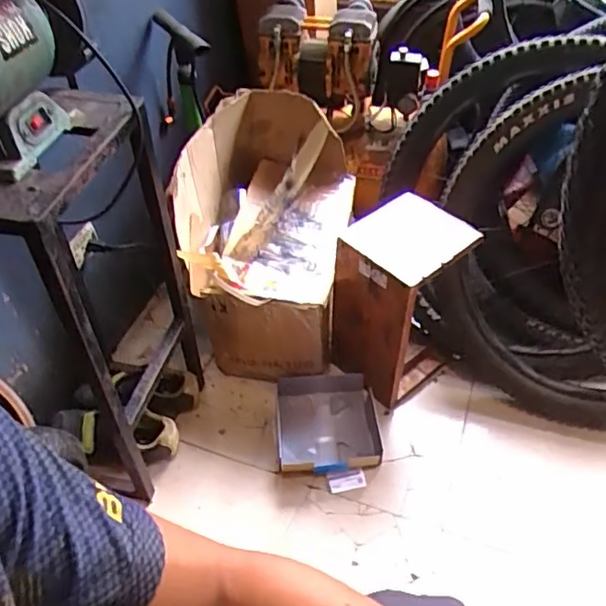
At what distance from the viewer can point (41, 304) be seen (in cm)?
105.2

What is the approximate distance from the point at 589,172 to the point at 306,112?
38.15 inches

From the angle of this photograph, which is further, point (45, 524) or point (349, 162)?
point (349, 162)

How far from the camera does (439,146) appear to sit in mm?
1249

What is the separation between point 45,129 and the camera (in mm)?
724

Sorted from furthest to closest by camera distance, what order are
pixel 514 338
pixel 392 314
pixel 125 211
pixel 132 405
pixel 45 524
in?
pixel 514 338, pixel 125 211, pixel 392 314, pixel 132 405, pixel 45 524

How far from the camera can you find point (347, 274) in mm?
1145

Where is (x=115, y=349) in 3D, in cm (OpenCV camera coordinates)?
(-44.1, 10.9, 138.9)

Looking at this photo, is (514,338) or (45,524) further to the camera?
(514,338)

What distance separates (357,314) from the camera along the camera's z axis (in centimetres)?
120.0

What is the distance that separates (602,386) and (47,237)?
1.12 metres

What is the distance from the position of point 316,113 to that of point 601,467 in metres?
0.94

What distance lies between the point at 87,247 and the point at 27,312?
18.1 centimetres

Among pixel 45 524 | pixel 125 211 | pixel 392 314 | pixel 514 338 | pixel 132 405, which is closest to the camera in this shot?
pixel 45 524

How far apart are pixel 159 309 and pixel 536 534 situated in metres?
1.01

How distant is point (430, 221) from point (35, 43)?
2.391 feet

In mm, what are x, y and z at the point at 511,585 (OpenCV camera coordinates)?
(384, 519, 1085)

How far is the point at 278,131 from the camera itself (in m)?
1.37

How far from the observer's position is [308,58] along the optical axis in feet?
4.66

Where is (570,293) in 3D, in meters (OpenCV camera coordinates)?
(0.199, -0.007, 0.439)

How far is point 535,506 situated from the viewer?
118.0cm

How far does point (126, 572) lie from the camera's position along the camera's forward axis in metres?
0.31
